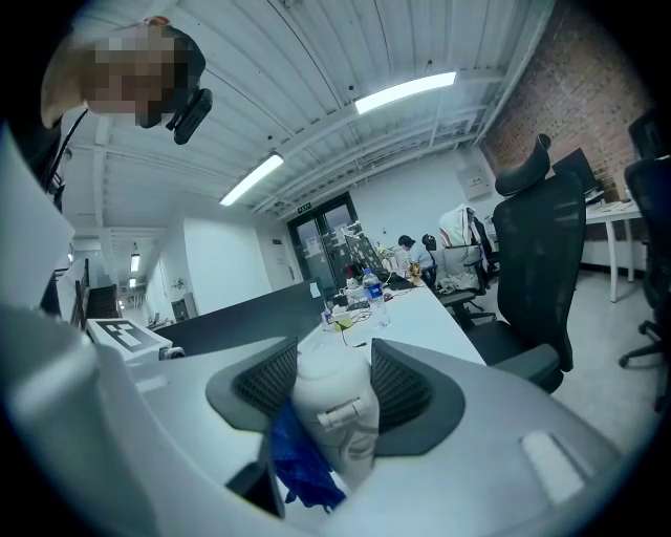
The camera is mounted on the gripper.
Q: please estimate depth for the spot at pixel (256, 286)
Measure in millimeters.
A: 2742
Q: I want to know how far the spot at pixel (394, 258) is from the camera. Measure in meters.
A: 2.104
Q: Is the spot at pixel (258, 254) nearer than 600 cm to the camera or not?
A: Yep
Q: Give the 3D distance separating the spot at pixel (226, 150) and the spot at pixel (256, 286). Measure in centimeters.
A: 222.6
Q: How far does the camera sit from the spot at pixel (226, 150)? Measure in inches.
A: 61.5
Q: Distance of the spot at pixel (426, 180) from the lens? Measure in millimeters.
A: 2723
